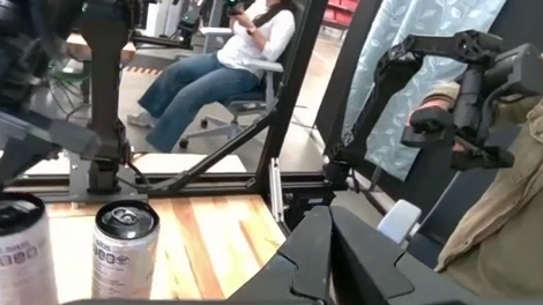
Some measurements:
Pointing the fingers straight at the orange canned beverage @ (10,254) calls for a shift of 228 mm left and 109 mm down.
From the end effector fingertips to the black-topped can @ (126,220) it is 283 mm.
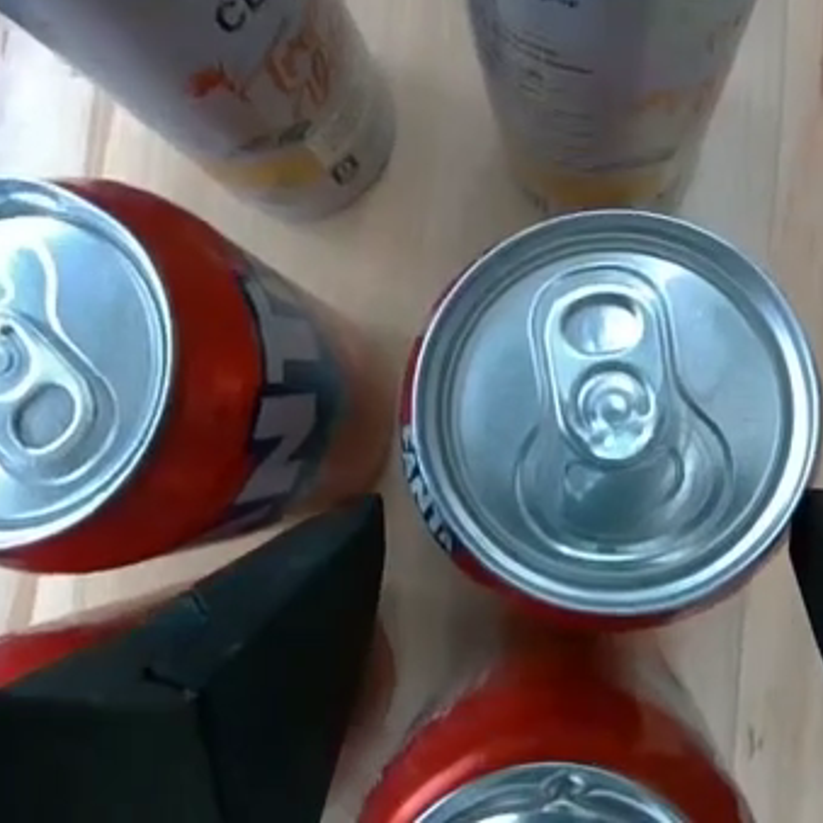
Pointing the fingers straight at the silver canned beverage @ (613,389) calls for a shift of 2 mm right and 20 mm up.
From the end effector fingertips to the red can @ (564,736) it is 28 mm.
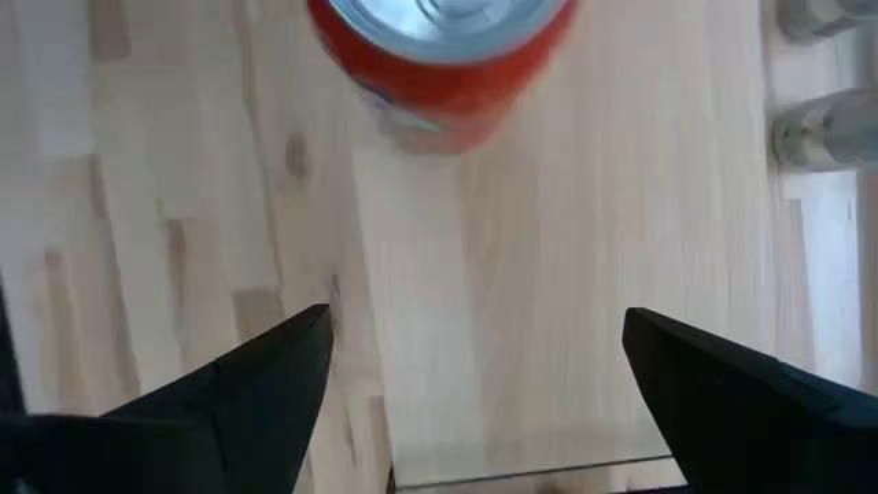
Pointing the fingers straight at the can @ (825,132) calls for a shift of 250 mm right and 24 mm up.
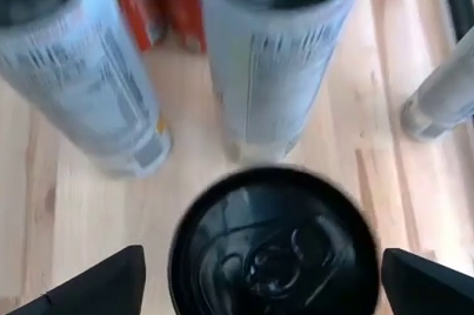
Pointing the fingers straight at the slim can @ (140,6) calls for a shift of 73 mm left and 84 mm up.
